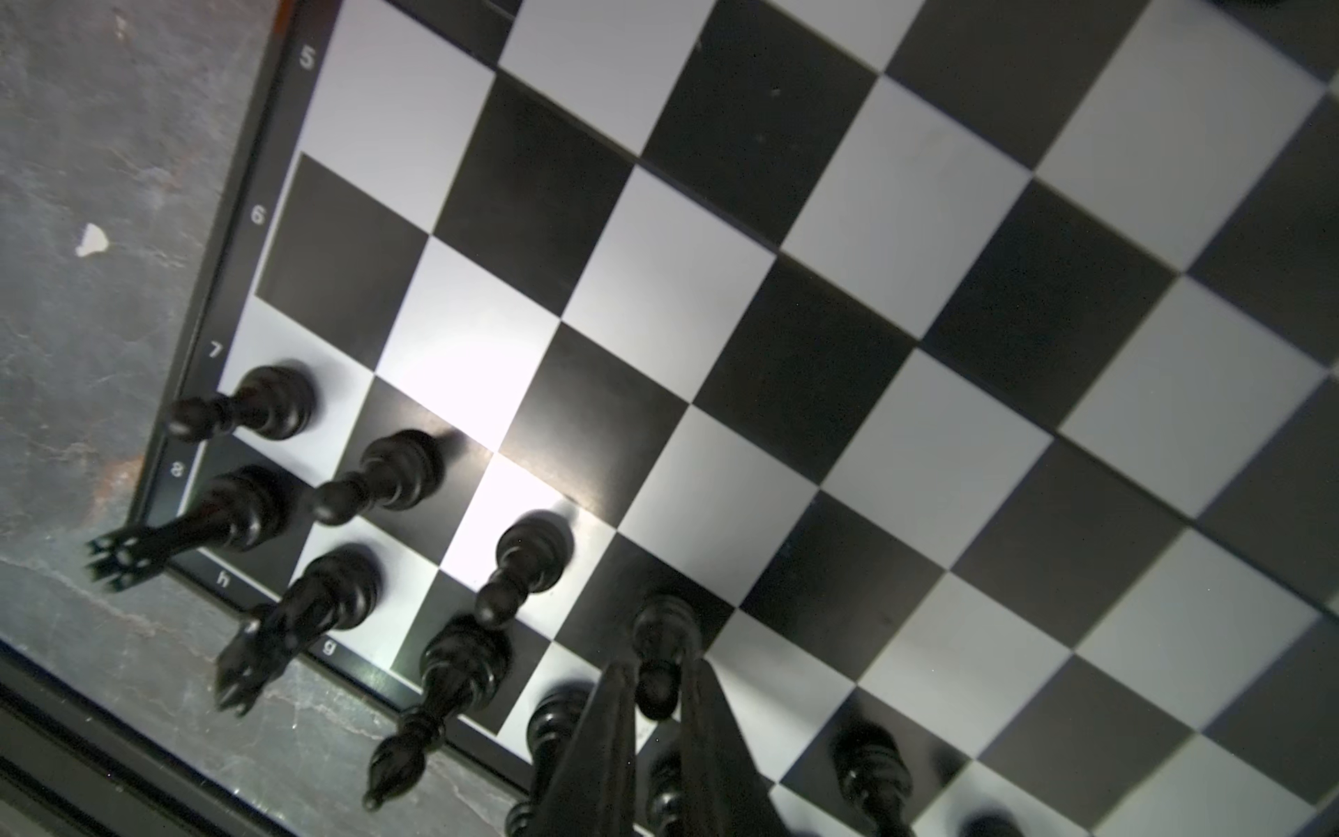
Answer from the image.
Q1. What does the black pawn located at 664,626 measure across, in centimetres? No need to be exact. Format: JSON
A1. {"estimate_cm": 1}

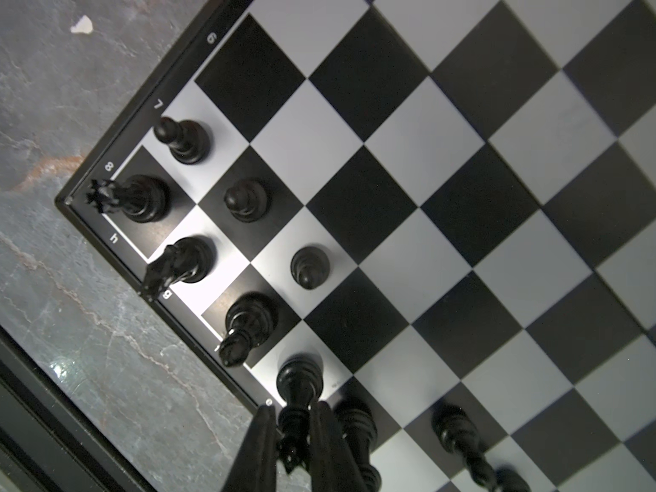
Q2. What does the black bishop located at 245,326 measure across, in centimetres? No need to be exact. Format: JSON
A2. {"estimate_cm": 2}

